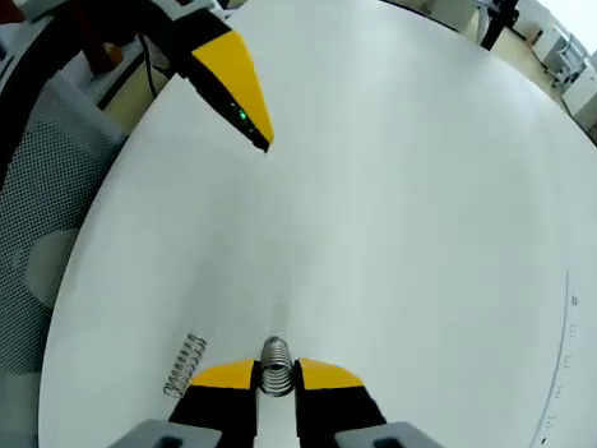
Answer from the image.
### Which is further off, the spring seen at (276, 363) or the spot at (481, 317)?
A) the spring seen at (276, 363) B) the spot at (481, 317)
B

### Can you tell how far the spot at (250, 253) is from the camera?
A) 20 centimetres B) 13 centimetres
A

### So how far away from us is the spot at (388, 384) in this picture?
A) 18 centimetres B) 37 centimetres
A

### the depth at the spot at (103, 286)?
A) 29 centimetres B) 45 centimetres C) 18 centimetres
C

